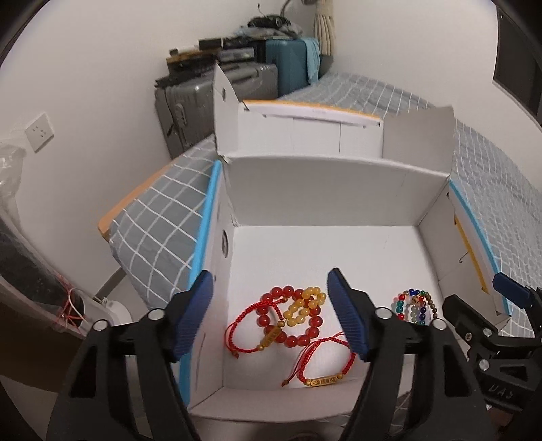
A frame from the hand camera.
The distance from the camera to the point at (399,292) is 23.9 centimeters.
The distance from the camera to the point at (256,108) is 39.3 centimeters.
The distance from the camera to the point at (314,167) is 22.7 centimeters.
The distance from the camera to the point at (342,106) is 67.3 centimeters.
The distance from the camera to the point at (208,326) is 15.2 centimeters.
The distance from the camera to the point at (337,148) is 42.7 centimeters.
